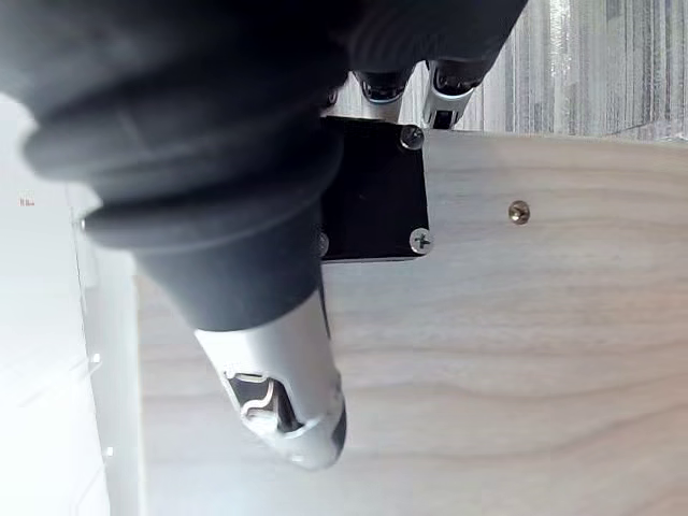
(1) Estimate depth: the black screwed plate at (371, 188).
[1] 74 millimetres [2] 52 millimetres [3] 36 millimetres [4] 107 millimetres
Solution: 4
(2) Which has more distance from the camera: the spot at (167, 32) or the spot at (280, 427)?
[1] the spot at (167, 32) [2] the spot at (280, 427)
Solution: 2
(3) What depth would a depth sensor at the camera report for the spot at (189, 210)?
[1] 49 millimetres [2] 428 millimetres [3] 101 millimetres [4] 208 millimetres
Solution: 1
(4) Estimate the camera's range to the spot at (446, 167).
[1] 248 millimetres [2] 122 millimetres
Solution: 2
(5) In this picture, how far from the camera is the spot at (131, 110)?
[1] 161 millimetres [2] 41 millimetres [3] 81 millimetres
Solution: 2
